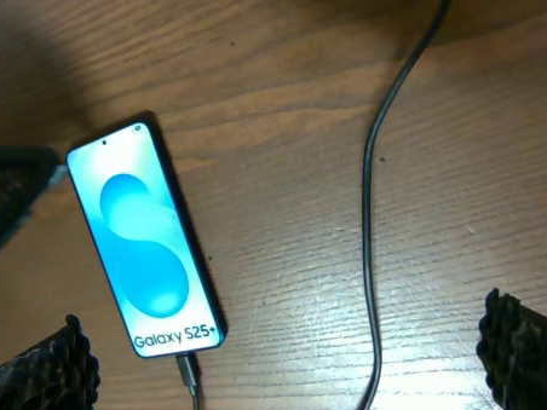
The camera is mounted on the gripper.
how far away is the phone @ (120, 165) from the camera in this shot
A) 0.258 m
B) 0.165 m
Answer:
A)
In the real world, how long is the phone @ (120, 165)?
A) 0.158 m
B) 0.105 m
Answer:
A)
